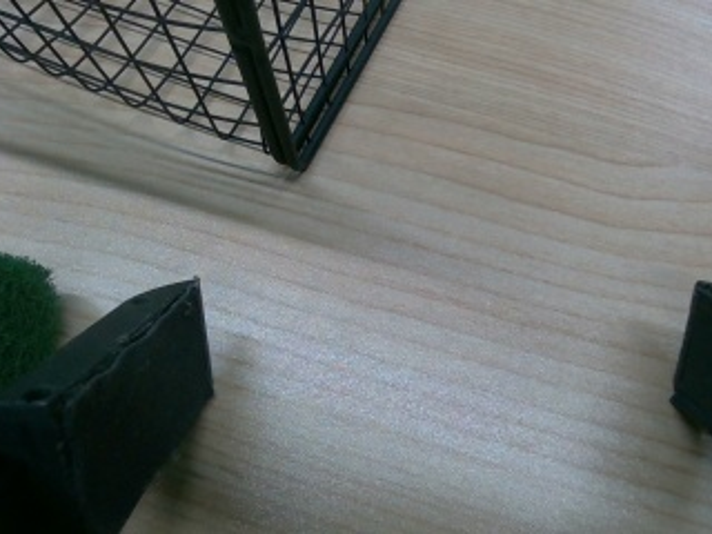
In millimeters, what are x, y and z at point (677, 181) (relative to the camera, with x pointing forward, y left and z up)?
(110, -78, 21)

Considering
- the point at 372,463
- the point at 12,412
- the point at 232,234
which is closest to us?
the point at 12,412

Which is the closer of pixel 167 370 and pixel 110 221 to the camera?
pixel 167 370

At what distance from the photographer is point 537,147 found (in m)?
0.12

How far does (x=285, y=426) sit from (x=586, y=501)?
0.187 ft

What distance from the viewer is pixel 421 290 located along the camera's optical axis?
0.10 meters

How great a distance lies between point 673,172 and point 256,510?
0.12m

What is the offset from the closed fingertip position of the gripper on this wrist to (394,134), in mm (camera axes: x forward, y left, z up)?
(12, 9, 40)

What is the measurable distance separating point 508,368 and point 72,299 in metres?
0.09

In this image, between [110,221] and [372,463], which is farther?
[110,221]

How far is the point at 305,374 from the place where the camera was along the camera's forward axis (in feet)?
0.32

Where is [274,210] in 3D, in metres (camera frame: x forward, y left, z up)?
(0.116, 0.019, 0.013)

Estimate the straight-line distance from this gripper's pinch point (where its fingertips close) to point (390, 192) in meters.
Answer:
0.03

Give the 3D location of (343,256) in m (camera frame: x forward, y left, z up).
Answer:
(0.109, 0.002, 0.002)

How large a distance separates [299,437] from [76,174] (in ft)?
0.28

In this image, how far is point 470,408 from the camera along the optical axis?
9.2cm

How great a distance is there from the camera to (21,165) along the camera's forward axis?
128 millimetres

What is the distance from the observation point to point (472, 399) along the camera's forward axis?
0.09 m

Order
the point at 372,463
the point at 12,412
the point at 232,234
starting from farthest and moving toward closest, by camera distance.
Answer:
the point at 232,234, the point at 372,463, the point at 12,412

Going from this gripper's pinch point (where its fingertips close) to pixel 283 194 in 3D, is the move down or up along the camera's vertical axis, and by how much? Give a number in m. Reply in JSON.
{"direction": "up", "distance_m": 0.024}

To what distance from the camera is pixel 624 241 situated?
104 millimetres

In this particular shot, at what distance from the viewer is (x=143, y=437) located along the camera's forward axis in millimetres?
67

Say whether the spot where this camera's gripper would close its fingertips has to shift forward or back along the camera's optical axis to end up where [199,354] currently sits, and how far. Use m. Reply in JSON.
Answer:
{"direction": "back", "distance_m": 0.030}

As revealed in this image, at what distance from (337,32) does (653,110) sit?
89 millimetres

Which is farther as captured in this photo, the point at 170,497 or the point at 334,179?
the point at 334,179

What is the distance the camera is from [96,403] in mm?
58

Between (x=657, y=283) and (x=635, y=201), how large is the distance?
0.02m
